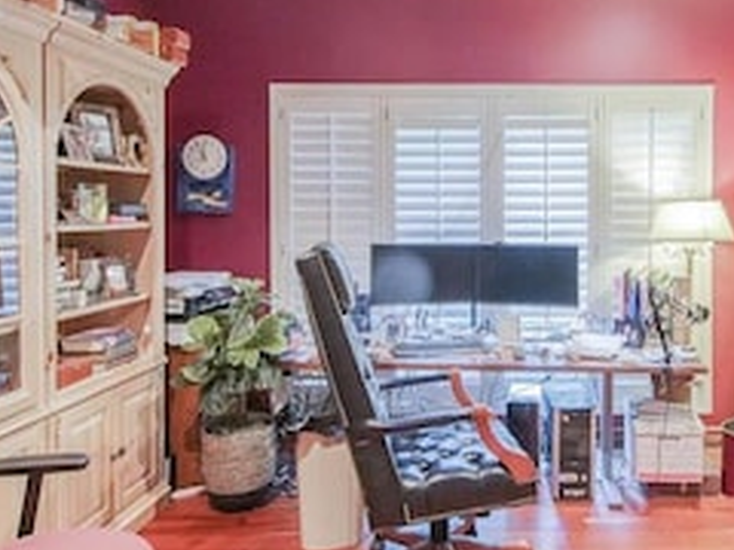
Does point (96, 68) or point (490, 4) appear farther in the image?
point (490, 4)

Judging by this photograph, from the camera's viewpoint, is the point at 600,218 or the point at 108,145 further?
the point at 600,218

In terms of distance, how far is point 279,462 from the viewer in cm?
383

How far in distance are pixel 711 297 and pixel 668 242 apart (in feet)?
1.35

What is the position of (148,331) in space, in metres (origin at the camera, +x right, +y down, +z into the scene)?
(-0.89, 0.23, 3.42)

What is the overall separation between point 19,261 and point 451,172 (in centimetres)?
207

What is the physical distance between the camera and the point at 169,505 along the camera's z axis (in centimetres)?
352

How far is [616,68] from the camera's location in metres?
3.65

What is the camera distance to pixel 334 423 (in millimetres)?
3058

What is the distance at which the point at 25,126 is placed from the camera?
2577 mm

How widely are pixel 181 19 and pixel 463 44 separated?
154cm

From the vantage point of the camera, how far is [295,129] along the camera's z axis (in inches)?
159

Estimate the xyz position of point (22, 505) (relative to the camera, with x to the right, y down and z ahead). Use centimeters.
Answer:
(-93, 64, 232)

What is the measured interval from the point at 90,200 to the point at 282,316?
0.91 m

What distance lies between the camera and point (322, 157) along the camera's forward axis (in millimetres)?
4024

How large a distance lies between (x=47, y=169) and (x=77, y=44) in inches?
19.2

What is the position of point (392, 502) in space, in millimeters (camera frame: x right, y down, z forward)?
(120, 733, 2419)

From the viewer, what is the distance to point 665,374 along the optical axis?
3015 millimetres

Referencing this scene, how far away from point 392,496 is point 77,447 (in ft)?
3.98

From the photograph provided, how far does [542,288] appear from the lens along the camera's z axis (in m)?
3.44

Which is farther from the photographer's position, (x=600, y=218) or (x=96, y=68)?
(x=600, y=218)
